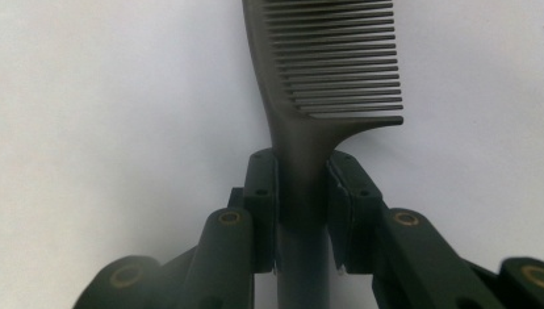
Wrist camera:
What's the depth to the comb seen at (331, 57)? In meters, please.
Around 0.081 m
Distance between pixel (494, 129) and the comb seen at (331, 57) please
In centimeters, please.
Around 8.5 cm
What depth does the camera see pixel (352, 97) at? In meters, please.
Around 0.082 m
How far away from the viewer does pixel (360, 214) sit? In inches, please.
Around 2.8 in
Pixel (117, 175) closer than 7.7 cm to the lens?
No
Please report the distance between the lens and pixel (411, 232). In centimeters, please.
Around 6.2 cm
